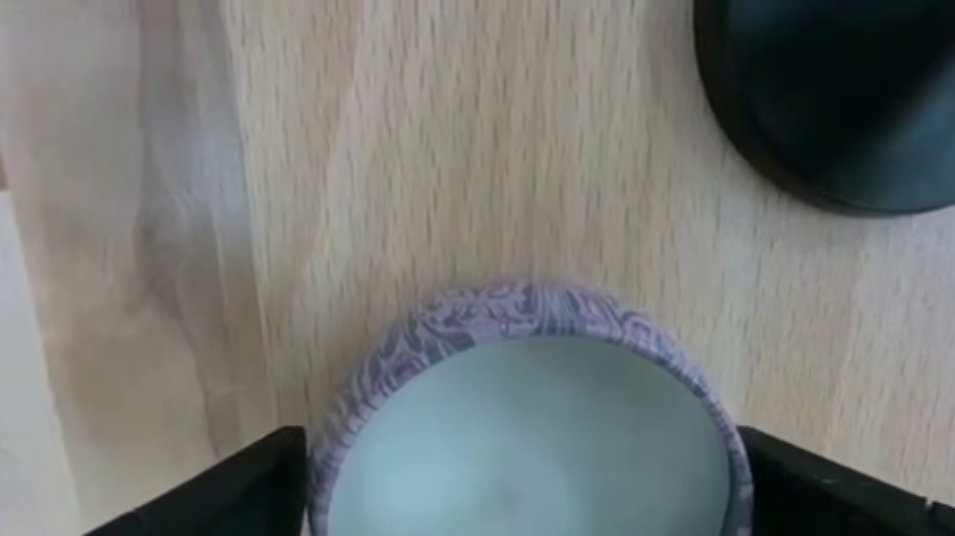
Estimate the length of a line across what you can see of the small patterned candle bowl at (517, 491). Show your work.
True span ~ 6.2 cm
Edge pixels: (310, 495), (752, 495)
Span in pixels = 752 - 310 = 442 px
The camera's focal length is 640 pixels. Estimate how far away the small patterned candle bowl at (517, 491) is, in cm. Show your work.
Depth = focal length * true span / span in pixels = 640 * 6.2 / 442 = 9.0 cm
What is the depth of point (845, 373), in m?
0.12
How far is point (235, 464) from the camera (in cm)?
9.1
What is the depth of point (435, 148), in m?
0.11
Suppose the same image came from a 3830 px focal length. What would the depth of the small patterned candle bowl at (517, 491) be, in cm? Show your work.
Depth = focal length * true span / span in pixels = 3830 * 6.2 / 442 = 53.7 cm
